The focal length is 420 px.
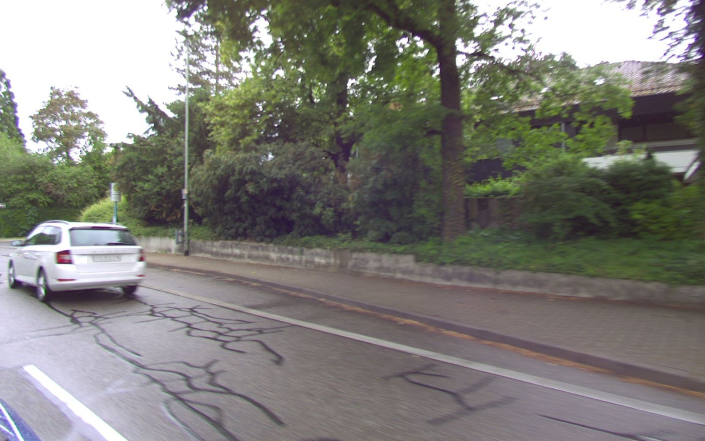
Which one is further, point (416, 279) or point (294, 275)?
point (294, 275)

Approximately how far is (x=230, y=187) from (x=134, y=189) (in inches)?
236

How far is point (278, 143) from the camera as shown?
16.7 metres

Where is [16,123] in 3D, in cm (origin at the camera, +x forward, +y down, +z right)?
(4640, -1047, -3758)

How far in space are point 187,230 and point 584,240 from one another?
14186 millimetres

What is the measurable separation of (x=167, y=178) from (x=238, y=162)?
6139 mm

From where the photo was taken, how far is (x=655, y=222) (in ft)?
28.2

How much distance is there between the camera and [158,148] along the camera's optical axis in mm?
17804

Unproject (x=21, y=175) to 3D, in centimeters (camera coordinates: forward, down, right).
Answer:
(3440, -358, -2731)

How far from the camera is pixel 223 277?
1217cm

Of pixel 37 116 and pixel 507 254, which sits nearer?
pixel 507 254

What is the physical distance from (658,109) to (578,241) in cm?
1266

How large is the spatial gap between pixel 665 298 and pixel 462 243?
4.06 m

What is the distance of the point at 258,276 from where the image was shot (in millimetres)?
11678

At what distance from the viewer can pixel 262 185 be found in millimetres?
13317

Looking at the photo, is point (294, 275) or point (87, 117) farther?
point (87, 117)

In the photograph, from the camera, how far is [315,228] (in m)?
13.5

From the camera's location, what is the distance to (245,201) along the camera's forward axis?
49.5 feet

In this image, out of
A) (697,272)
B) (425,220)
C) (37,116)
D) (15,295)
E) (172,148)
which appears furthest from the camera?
(37,116)

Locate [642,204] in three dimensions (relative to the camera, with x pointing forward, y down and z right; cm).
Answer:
(862, -33, 584)

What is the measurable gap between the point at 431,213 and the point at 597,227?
3.81 meters

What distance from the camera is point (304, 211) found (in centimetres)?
1423

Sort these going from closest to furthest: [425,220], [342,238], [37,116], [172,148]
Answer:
[425,220] → [342,238] → [172,148] → [37,116]
